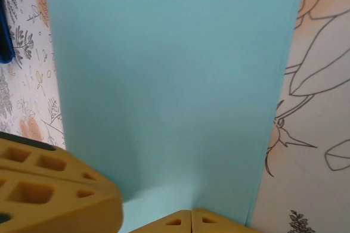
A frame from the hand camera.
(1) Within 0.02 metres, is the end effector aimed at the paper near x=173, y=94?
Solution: nope
